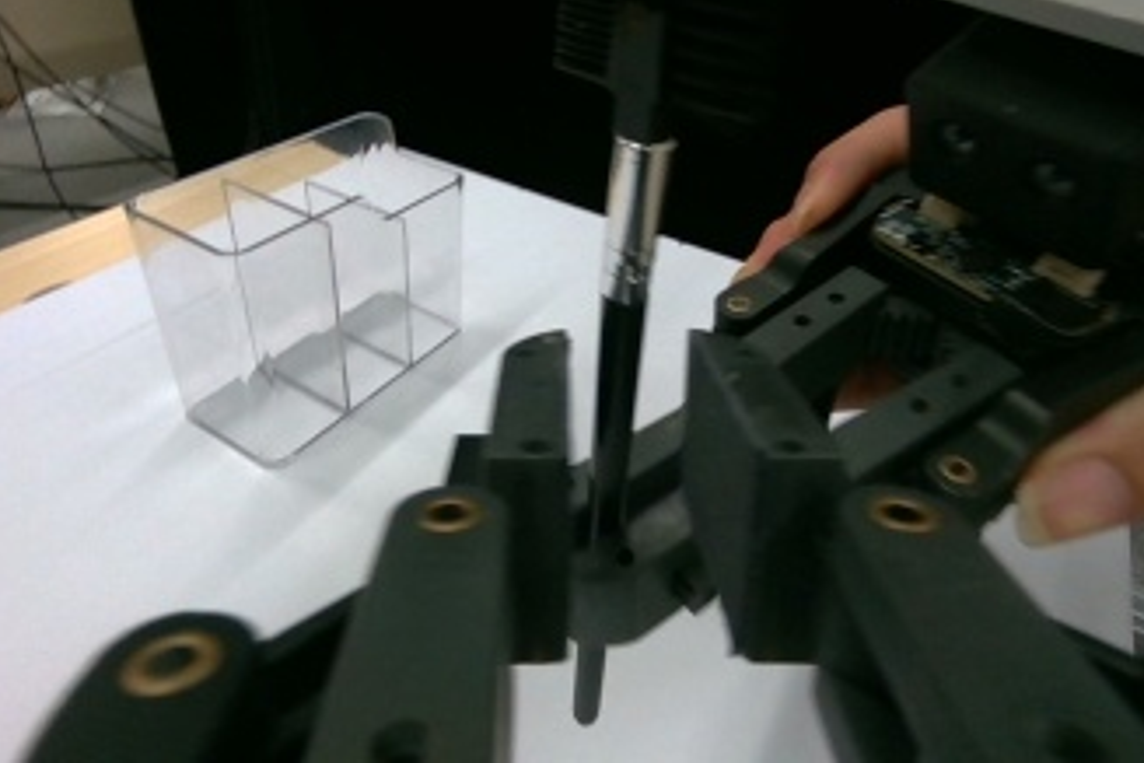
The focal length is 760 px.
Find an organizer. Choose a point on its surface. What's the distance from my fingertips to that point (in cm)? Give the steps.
Where the fingertips would meet: pixel (635, 386), depth ≈ 11.2 cm
Organizer: pixel (302, 243), depth ≈ 26.9 cm
Forward = object depth - fingertip depth = 26.9 - 11.2 = 15.7 cm
Right of the fingertips ≈ -10.3 cm
Down from the fingertips ≈ -4.2 cm
Total distance = √(forward² + right² + down²) = √(15.7² + (-10.3)² + (-4.2)²) = 19.2 cm
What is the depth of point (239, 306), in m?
0.262
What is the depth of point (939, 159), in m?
0.140
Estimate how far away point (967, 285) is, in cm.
14.1
